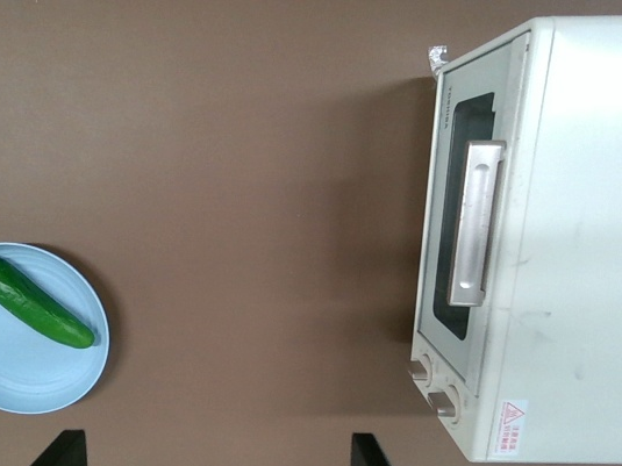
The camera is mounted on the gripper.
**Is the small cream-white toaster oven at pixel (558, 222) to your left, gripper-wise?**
No

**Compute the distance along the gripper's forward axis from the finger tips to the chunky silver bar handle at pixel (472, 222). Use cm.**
21.1

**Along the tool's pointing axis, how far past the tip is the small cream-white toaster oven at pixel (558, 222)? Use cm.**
19.4

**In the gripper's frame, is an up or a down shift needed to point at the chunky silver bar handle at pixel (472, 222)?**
up

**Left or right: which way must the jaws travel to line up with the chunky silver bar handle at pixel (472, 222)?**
right

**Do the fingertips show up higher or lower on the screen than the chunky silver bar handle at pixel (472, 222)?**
Lower

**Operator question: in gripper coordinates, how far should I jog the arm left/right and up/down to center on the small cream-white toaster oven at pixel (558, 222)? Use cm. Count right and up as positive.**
(23.9, 7.3)

